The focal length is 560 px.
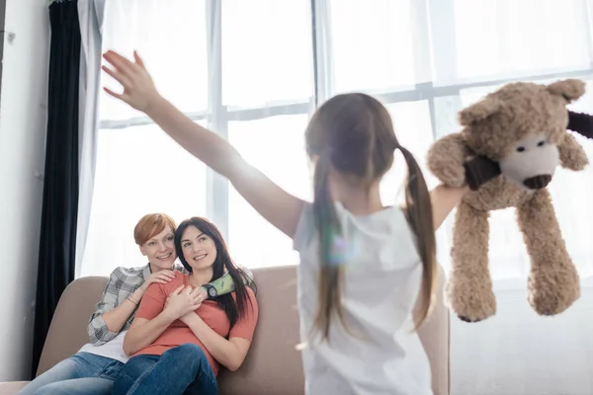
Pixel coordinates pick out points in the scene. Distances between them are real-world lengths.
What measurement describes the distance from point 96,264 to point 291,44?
1.49m

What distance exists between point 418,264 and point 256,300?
4.08 feet

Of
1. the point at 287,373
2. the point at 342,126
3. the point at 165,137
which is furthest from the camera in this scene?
the point at 165,137

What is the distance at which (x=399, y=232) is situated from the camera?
95 centimetres

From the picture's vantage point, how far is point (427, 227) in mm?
955

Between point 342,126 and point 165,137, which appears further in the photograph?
point 165,137

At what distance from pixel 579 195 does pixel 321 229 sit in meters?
1.68

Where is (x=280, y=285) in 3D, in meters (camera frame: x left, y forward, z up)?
(0.06, 2.15, -0.34)

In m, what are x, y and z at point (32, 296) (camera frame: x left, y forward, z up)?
(1.39, 2.93, -0.52)

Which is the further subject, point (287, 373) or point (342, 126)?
point (287, 373)

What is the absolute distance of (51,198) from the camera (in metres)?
2.99

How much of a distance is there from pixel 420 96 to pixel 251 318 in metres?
1.24

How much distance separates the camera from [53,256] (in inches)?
114

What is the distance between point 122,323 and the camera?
2105mm

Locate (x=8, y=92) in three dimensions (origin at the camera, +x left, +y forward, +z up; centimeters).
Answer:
(149, 289, 54)

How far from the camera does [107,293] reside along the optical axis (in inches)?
87.7

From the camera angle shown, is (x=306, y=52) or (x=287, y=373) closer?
(x=287, y=373)

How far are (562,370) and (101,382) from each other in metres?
1.68

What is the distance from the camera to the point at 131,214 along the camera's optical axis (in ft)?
9.46

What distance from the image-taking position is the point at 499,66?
241 centimetres

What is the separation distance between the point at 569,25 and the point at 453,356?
1.45 metres

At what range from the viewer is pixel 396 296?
953 millimetres

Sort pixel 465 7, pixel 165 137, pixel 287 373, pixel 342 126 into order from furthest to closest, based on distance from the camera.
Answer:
pixel 165 137 > pixel 465 7 > pixel 287 373 > pixel 342 126
